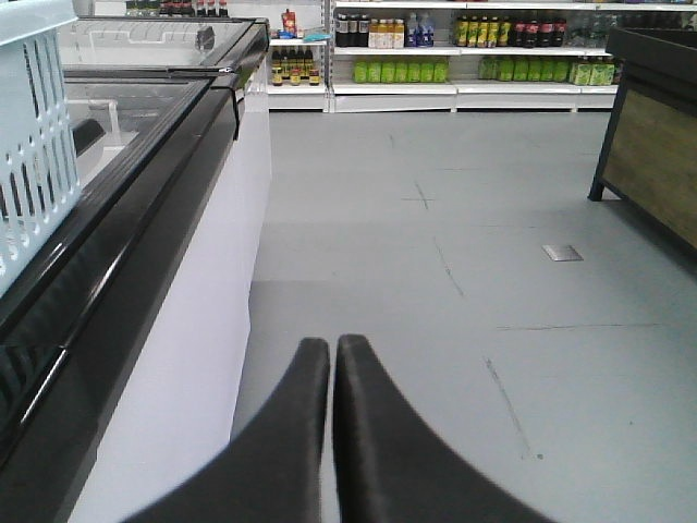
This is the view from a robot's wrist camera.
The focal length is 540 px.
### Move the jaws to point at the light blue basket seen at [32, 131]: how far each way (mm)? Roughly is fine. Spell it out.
one hundred eighty-five millimetres to the left and eight millimetres up

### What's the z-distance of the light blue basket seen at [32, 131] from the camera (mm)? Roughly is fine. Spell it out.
three hundred thirty-nine millimetres

